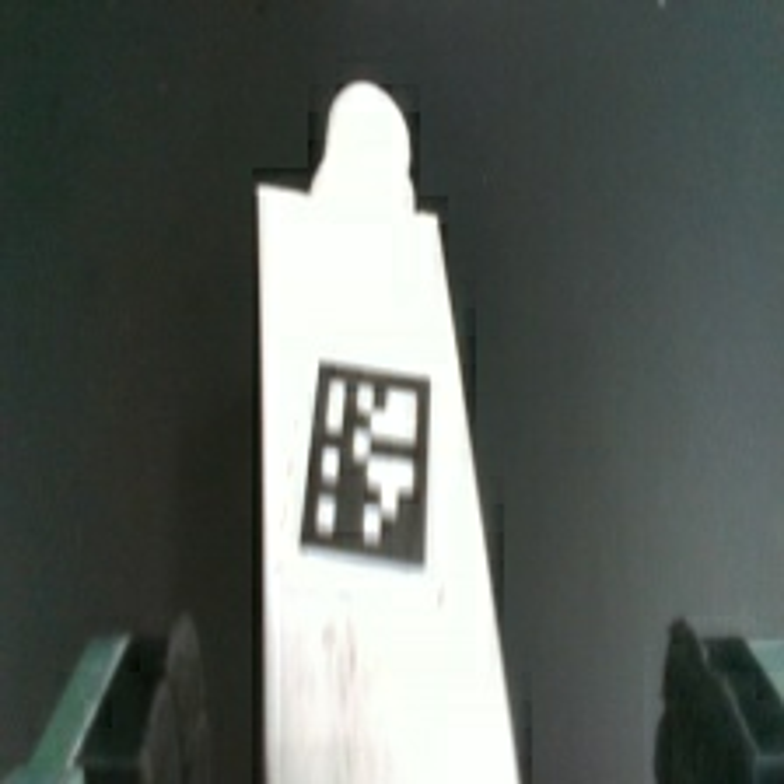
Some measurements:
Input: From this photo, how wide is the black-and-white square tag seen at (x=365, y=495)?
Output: 1.9 cm
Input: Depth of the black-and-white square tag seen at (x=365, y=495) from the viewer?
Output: 8.8 cm
